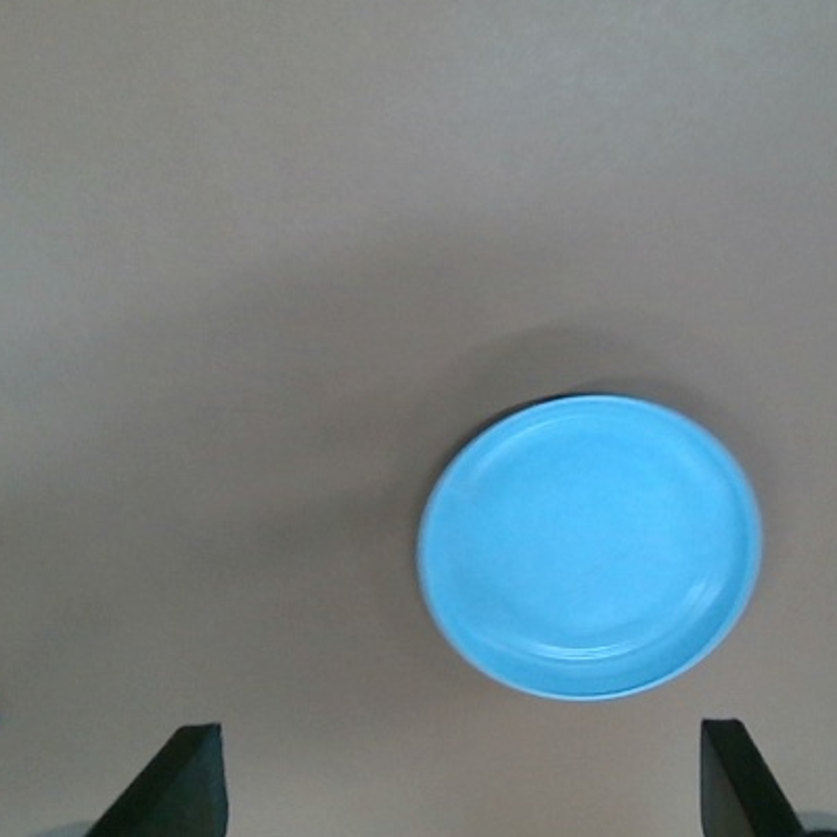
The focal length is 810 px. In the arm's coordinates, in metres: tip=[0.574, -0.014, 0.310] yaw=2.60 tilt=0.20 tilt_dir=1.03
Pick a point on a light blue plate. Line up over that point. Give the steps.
Light blue plate: pixel (591, 536)
Going straight down, the gripper lands at: (490, 375)
Error right in the picture ~ 0.059 m
Error up in the picture ~ -0.101 m
Picture right, in the arm's axes = (cos(yaw), sin(yaw)) = (cos(2.60), sin(2.60)) = (-0.857, 0.516)
Picture up, in the arm's axes = (-sin(yaw), cos(yaw)) = (-0.516, -0.857)
Move = error right * picture right + error up * picture up = 0.059 * (-0.857, 0.516) + (-0.101) * (-0.516, -0.857) = (0.002, 0.117) m
Target = tip + move = (0.574, -0.014) + (0.002, 0.117) = (0.576, 0.103) m
Length of the move = sqrt(0.002**2 + 0.117**2) = 0.117 m
Lined up before the move (within 0.02 m)? 0.117 >= 0.02, so no
